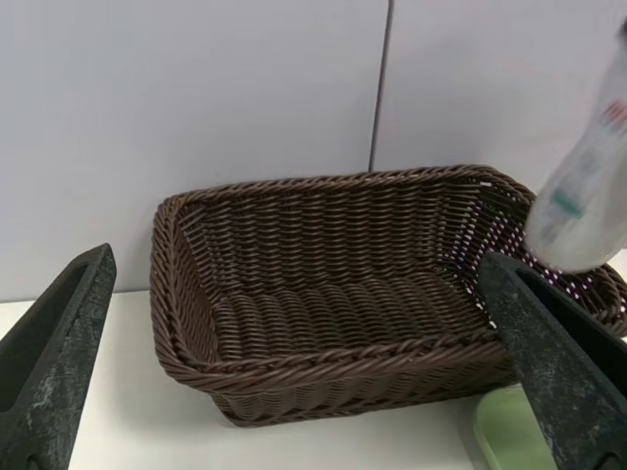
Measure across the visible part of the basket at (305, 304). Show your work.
Real span ≈ 19.0 cm
Edge pixels: (379, 172), (406, 406)
Apparent span = √((406 - 379)² + (406 - 172)²) = 236 px
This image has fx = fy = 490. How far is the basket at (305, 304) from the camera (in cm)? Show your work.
Distance = focal length · real span / apparent span = 490 · 19.0 / 236 = 39.4 cm
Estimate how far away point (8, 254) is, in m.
0.436
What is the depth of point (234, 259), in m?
0.431
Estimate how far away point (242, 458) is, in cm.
33.3
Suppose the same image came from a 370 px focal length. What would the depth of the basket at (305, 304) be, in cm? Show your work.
Distance = focal length · real span / apparent span = 370 · 19.0 / 236 = 29.8 cm
